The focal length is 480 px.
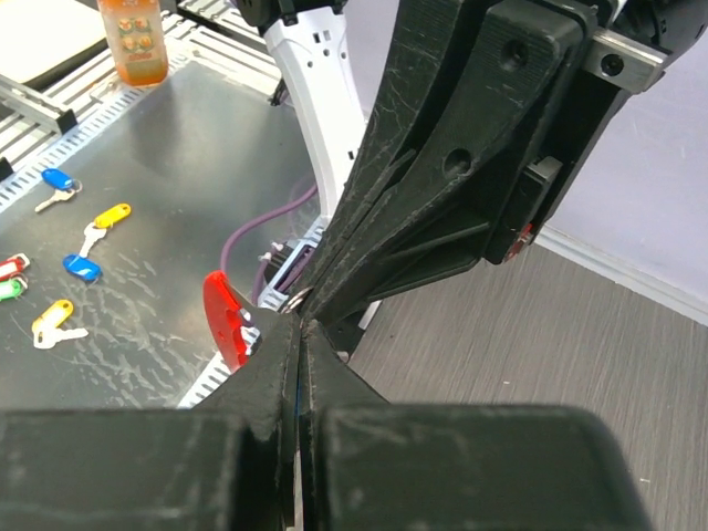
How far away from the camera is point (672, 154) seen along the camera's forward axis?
0.610 m

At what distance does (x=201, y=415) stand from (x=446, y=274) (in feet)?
0.555

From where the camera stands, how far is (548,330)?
24.06 inches

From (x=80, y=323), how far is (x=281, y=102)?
44.7 centimetres

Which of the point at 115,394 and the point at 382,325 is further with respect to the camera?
the point at 382,325

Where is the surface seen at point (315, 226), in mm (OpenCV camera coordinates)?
(-52, -52, 632)

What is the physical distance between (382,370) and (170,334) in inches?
9.41

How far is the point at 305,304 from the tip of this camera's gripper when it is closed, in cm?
2.4

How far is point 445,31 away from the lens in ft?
0.452

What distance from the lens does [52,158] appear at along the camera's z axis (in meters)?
0.614

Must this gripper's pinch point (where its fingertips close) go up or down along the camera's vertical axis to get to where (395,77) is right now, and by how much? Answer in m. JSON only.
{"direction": "up", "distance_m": 0.079}

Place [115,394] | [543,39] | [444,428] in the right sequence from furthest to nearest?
[115,394] > [543,39] > [444,428]

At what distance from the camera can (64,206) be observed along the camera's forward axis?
1.894 feet

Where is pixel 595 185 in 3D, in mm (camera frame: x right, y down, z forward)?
(328, -110, 685)

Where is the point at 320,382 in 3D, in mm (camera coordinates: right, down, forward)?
(-7, 22, 92)

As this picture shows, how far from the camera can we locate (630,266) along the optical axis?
2.413ft

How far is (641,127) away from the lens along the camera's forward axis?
60.5 cm

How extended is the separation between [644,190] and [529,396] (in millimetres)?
322

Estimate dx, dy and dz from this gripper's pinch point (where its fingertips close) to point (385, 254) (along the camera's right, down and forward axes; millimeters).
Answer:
(28, -23, 20)

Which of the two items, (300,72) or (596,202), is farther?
(596,202)

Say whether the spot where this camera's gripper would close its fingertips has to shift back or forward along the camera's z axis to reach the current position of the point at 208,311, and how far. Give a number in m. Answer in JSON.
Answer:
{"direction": "forward", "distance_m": 0.079}

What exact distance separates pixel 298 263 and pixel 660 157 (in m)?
0.464

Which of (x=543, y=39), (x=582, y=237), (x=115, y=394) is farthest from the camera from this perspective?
(x=582, y=237)

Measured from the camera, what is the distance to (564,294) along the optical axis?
646 mm

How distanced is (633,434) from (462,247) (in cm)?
49.2

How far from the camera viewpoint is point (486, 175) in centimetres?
16.7

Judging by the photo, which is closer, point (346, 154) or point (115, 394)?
point (346, 154)
